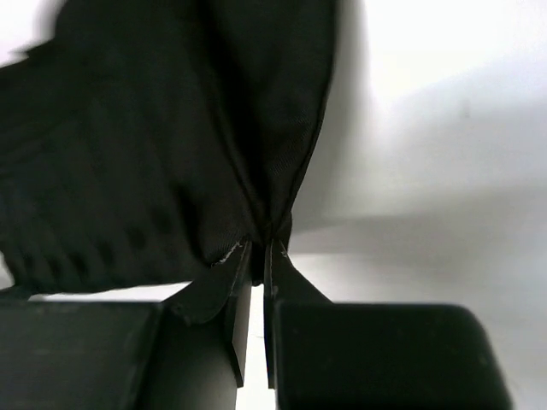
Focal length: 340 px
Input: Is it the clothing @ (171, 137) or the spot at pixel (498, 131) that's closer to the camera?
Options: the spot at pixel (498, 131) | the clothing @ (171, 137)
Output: the spot at pixel (498, 131)
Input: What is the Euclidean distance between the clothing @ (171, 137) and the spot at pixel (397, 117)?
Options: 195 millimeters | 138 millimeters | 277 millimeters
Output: 138 millimeters
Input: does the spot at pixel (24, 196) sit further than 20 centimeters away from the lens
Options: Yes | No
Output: Yes
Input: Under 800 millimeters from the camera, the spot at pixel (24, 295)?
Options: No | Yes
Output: Yes
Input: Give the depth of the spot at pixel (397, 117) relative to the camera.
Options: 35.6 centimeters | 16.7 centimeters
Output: 16.7 centimeters
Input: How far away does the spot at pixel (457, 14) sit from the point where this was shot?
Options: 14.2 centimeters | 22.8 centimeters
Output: 14.2 centimeters
